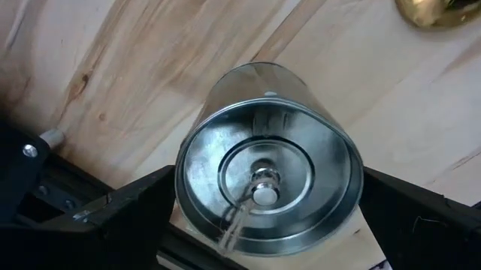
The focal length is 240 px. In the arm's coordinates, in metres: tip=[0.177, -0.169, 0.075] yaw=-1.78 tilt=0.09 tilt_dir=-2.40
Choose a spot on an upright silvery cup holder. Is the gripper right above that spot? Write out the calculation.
Upright silvery cup holder: pixel (267, 187)
Spot straight below the gripper: (264, 180)
Gap right in the picture ≈ 0.000 m
Gap up in the picture ≈ 0.006 m (measured in the arm's xy plane; from this camera angle, the point appears below the landing spot)
Picture right, in the arm's axes = (cos(yaw), sin(yaw)) = (cos(-1.78), sin(-1.78)) = (-0.208, -0.978)
Picture up, in the arm's axes = (-sin(yaw), cos(yaw)) = (0.978, -0.208)
Move = gap right × picture right + gap up × picture up = 0.000 × (-0.208, -0.978) + 0.006 × (0.978, -0.208) = (0.006, -0.001) m
Goal = tip + move = (0.177, -0.169) + (0.006, -0.001) = (0.183, -0.170) m
Length of the move = √(0.006² + (-0.001)²) = 0.006 m
Lined up (within 0.02 m)? 0.006 < 0.02, so yes
